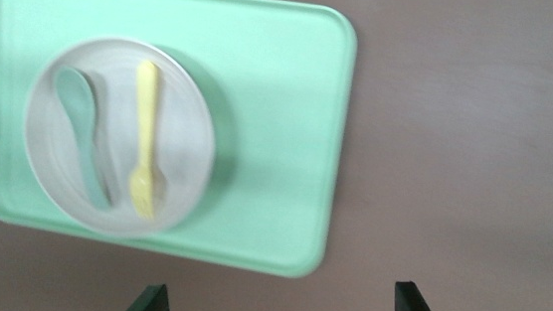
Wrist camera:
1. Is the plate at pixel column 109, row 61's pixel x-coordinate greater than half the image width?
No
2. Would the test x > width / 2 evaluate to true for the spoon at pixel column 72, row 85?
No
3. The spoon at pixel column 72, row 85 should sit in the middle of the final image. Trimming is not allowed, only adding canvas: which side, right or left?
Left
